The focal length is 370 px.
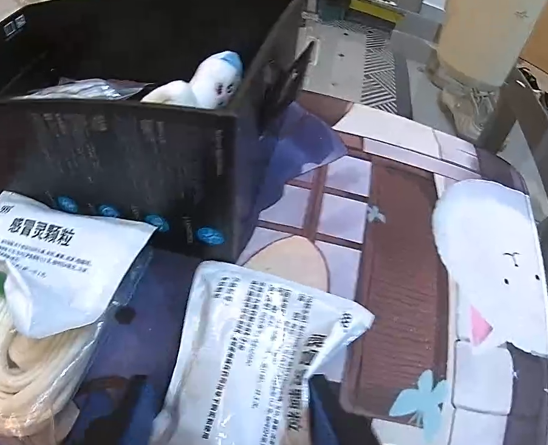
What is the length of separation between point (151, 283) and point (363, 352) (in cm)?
8.7

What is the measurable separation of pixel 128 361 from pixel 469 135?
1097 millimetres

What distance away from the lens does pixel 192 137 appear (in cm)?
9.9

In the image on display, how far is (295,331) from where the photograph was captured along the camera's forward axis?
0.401 feet

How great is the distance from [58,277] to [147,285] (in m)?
0.037

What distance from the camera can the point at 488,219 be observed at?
0.606 ft

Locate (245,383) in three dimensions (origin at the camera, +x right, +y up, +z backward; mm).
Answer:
(-9, -52, -113)

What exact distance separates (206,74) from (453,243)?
0.145 meters

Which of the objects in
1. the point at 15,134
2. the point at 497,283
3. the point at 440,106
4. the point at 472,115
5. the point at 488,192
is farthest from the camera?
the point at 440,106

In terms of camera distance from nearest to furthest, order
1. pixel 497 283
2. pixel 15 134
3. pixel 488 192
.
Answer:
1. pixel 15 134
2. pixel 497 283
3. pixel 488 192

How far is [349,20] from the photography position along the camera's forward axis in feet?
4.886

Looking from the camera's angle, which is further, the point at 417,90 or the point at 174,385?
the point at 417,90

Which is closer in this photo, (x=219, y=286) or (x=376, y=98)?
(x=219, y=286)

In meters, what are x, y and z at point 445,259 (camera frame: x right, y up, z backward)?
(0.081, -0.014, -0.164)

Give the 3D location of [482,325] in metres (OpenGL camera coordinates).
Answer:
(0.095, -0.041, -0.145)

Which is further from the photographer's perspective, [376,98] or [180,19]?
[376,98]

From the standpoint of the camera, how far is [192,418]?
106 millimetres

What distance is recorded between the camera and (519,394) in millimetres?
126

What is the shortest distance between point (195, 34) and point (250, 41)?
0.031m

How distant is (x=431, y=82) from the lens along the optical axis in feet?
3.946

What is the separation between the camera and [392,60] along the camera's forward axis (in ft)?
4.156

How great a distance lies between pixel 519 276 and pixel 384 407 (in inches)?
4.25

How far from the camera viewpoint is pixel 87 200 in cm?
13.2
